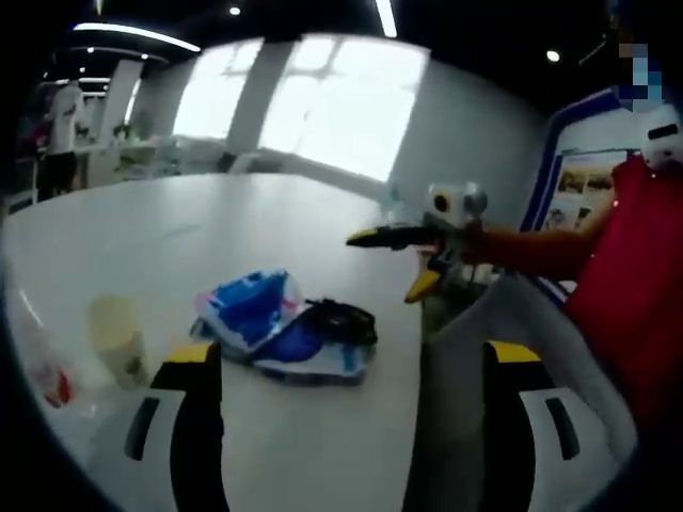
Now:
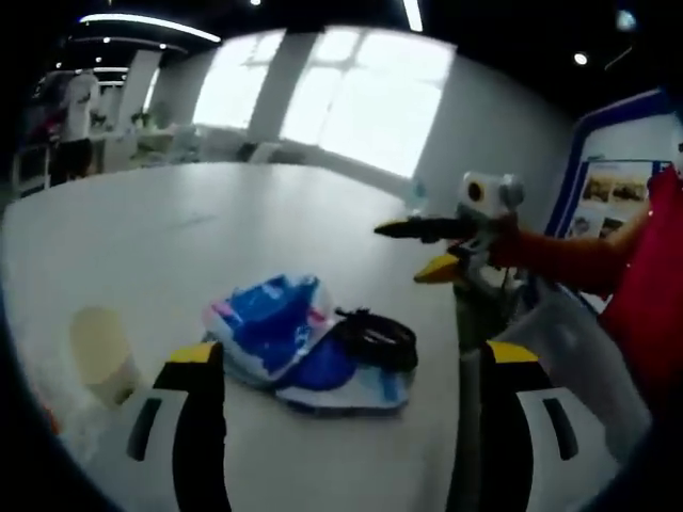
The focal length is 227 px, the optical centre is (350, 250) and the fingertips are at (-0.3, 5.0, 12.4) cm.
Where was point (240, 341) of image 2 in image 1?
[224, 320]
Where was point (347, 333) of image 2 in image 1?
[315, 317]
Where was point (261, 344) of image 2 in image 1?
[241, 323]
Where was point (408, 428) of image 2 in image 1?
[369, 394]
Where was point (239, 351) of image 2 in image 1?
[223, 328]
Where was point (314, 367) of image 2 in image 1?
[286, 343]
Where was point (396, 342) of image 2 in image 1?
[357, 323]
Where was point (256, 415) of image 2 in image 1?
[235, 383]
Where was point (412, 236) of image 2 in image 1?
[382, 245]
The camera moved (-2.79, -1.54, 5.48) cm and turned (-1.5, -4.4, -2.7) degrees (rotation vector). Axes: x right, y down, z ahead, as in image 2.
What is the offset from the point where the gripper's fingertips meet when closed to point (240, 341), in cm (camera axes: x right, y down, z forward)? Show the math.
Same point in image 1: (224, 320)
Lens distortion: too large to triangulate
Depth ≈ 16.6 cm
Right of the camera ≈ -9.4 cm
Down from the camera ≈ 7.8 cm
From the fingertips = (right, down, depth) - fingertips = (-9.4, 7.8, 16.6) - (-0.3, 5.0, 12.4) = (-9.1, 2.8, 4.2) cm
Would closing now pinch that exact spot? no
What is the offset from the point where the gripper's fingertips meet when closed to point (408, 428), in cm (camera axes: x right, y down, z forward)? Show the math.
Same point in image 1: (369, 394)
Lens distortion: too large to triangulate
Depth ≈ 17.7 cm
Right of the camera ≈ 6.0 cm
Down from the camera ≈ 18.6 cm
From the fingertips = (right, down, depth) - fingertips = (6.0, 18.6, 17.7) - (-0.3, 5.0, 12.4) = (6.3, 13.6, 5.3) cm
Would closing now pinch that exact spot? no
